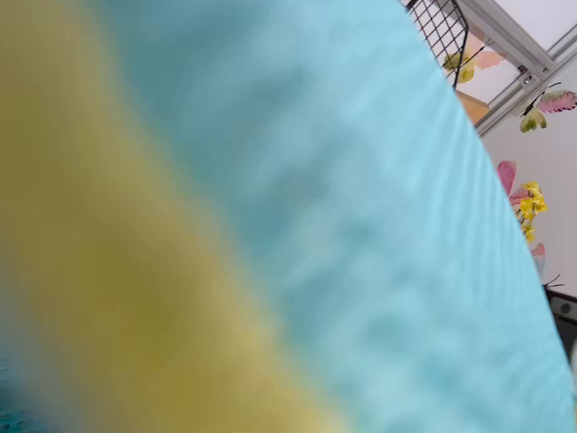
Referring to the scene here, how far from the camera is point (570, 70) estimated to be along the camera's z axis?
61.9 cm

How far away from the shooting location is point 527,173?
2.192 ft

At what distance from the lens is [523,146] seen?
0.676 metres

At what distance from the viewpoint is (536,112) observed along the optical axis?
0.661 m

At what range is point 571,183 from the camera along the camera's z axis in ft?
1.992

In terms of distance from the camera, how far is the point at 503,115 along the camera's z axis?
2.318 feet
